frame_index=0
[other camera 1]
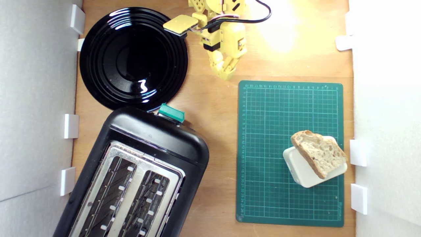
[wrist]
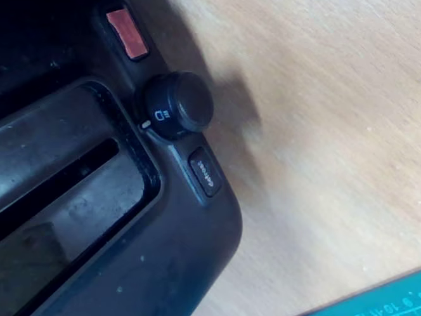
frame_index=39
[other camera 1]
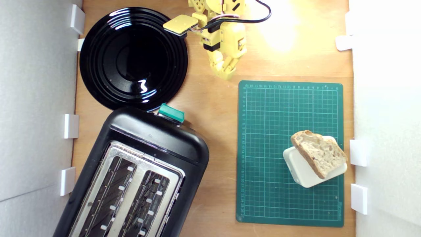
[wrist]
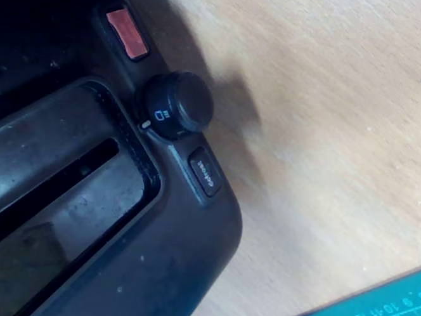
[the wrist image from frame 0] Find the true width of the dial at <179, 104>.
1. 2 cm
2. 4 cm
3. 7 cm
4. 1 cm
2
